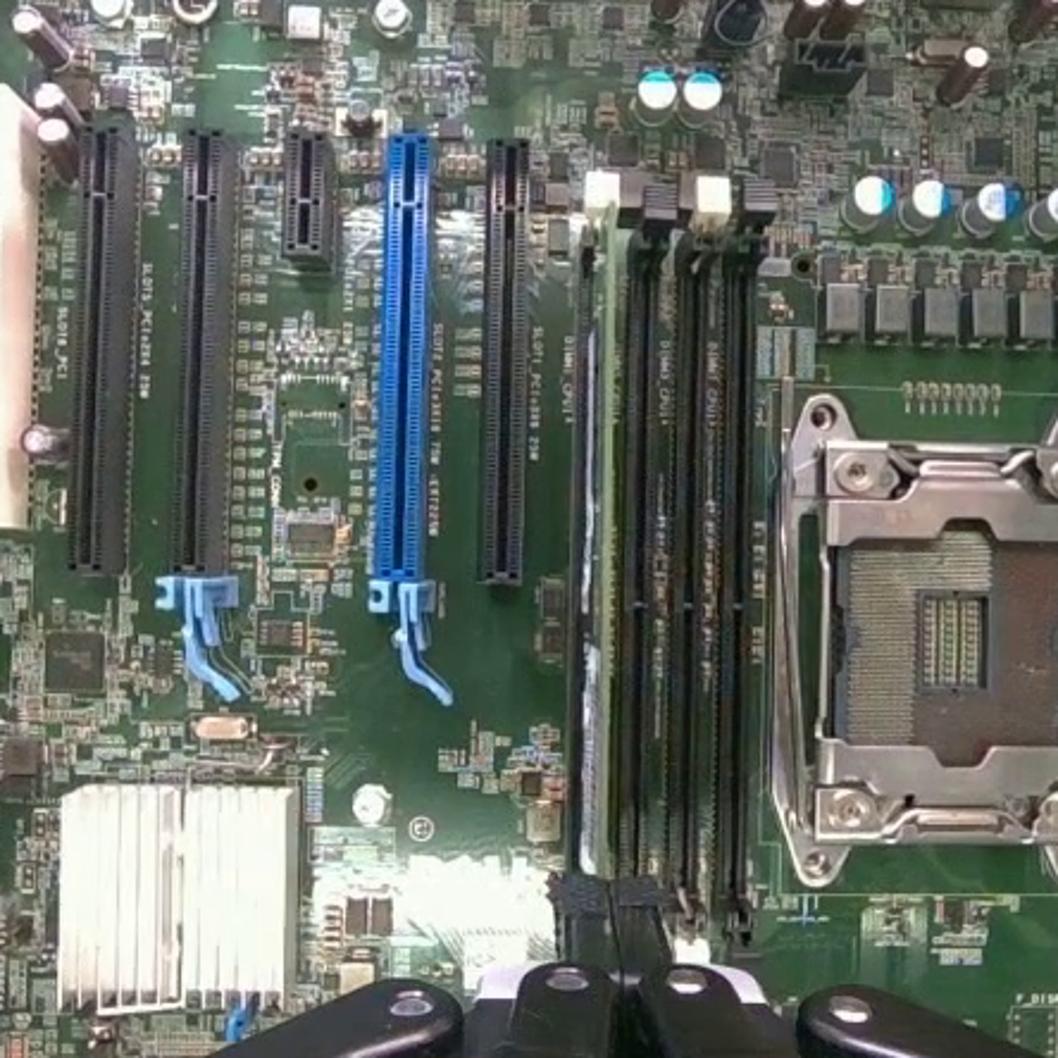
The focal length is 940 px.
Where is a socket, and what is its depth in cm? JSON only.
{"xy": [956, 618], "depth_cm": 19.8}
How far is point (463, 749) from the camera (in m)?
0.195
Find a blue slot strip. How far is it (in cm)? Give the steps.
Location: (401, 358)
Endpoints: (393, 137), (411, 677)
Span in pixels = √((411 - 393)² + (677 - 137)²) = 540 px
Real span ≈ 10.8 cm
Depth = focal length × real span / span in pixels = 940 × 10.8 / 540 = 18.8 cm
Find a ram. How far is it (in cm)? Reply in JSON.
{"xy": [599, 570], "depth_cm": 19.2}
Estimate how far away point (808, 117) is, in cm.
20.1
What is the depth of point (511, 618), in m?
0.196
